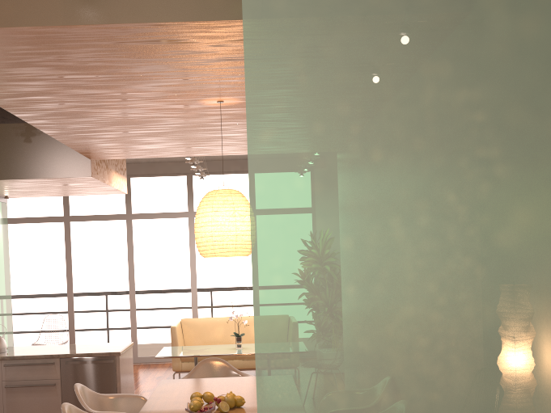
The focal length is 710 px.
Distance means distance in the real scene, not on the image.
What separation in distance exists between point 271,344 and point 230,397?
244cm

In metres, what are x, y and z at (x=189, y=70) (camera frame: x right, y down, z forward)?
(-0.47, -0.74, 3.99)

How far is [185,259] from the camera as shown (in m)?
11.7

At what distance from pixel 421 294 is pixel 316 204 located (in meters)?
0.40

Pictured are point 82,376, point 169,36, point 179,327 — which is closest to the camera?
point 169,36

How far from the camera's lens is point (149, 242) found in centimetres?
1171

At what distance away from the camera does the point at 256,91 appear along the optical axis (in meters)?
2.09

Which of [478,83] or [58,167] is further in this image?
[58,167]

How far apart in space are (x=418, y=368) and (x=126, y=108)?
11.1ft

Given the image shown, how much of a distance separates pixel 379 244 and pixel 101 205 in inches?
399

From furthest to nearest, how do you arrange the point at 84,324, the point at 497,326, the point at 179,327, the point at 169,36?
1. the point at 84,324
2. the point at 179,327
3. the point at 169,36
4. the point at 497,326

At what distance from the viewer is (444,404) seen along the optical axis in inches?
80.9

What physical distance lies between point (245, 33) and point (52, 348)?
5627 mm

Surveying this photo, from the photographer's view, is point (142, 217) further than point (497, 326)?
Yes

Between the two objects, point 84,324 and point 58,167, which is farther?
point 84,324

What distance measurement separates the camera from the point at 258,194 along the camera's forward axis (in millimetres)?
2075

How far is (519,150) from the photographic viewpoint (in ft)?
6.92

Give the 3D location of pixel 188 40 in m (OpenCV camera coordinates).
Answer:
(-0.41, -0.78, 3.44)

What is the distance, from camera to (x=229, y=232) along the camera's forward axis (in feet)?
15.0

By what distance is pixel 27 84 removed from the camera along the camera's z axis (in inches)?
163

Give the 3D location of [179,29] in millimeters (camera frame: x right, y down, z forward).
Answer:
(-431, -787, 3268)

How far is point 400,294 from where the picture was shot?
2.07 m

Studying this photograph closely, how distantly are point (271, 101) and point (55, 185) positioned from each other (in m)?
6.45
